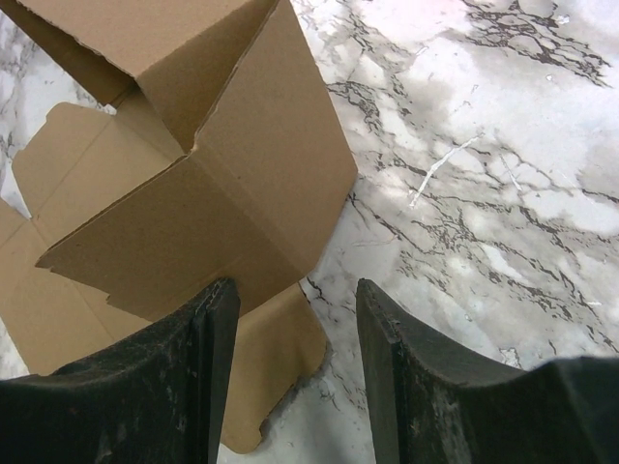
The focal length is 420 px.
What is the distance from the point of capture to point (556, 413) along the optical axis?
3.3 cm

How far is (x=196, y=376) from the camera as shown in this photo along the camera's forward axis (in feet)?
0.312

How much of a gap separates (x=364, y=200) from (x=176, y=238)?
9.4 cm

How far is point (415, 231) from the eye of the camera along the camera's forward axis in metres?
0.174

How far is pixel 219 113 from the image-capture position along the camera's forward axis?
0.341ft

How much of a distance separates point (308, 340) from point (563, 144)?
5.02 inches

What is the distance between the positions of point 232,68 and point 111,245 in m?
0.059

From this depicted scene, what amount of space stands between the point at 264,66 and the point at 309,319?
0.102 metres

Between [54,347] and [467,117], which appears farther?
[54,347]

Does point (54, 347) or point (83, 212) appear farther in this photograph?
point (83, 212)

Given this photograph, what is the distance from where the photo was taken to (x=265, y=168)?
0.123m

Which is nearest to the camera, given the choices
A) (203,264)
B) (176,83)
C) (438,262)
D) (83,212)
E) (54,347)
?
(176,83)

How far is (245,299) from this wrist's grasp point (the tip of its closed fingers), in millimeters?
19

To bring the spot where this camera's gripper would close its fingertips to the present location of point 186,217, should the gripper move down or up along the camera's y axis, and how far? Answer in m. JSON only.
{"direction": "up", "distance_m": 0.024}

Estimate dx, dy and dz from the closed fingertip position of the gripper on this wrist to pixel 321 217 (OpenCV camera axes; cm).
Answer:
(1.0, -2.5, 0.8)

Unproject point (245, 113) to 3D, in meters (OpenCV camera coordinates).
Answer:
(-0.017, -0.032, 0.112)

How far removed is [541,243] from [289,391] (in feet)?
0.372

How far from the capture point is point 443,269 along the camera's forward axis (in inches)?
6.47

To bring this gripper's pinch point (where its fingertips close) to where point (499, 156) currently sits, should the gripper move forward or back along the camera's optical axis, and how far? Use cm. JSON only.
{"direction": "forward", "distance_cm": 2.2}

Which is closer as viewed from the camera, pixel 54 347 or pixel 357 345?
pixel 357 345

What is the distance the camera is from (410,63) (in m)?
0.203

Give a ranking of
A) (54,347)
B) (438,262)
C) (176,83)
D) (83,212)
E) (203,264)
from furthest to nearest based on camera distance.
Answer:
(83,212)
(54,347)
(438,262)
(203,264)
(176,83)

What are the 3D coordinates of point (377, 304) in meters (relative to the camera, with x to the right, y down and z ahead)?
(0.018, 0.019, 0.112)

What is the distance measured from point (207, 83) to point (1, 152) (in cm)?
29.9

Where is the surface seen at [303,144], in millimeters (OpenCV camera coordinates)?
(-2, -29, 140)

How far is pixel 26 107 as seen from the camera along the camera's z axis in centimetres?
33.1

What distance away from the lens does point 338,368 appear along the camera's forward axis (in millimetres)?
167
